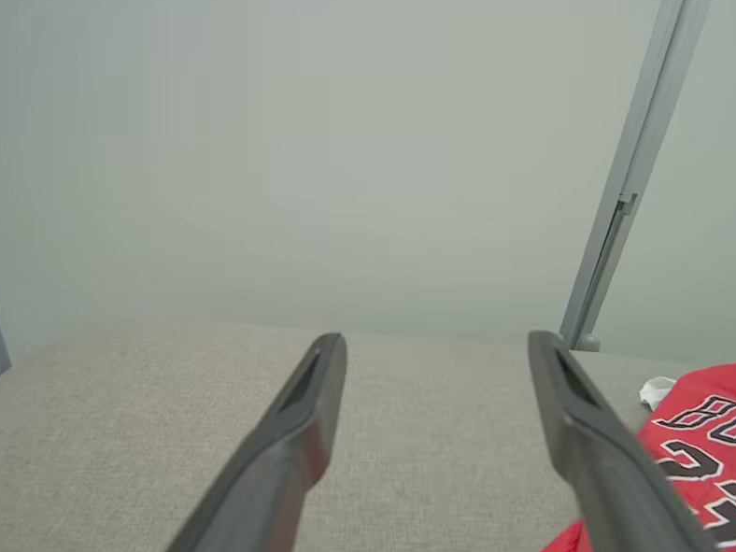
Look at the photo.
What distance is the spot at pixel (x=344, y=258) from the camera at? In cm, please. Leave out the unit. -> 74.2
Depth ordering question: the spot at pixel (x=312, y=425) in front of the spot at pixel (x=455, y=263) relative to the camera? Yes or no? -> Yes
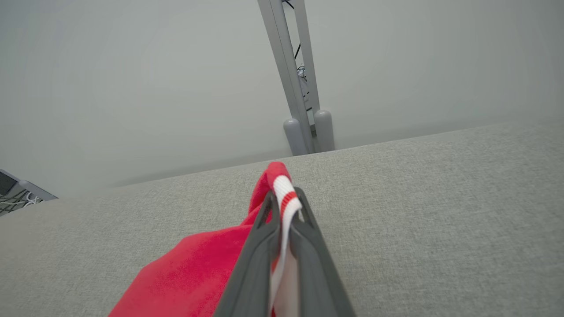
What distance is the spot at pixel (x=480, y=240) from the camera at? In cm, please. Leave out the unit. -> 12.8
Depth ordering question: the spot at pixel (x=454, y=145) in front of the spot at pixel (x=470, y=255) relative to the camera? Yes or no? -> No
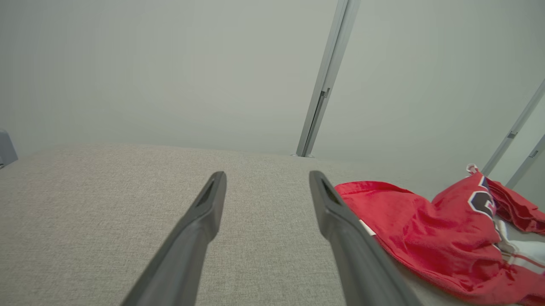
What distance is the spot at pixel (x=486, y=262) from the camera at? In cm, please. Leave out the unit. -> 21.6
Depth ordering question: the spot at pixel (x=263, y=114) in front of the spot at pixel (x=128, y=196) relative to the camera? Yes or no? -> No
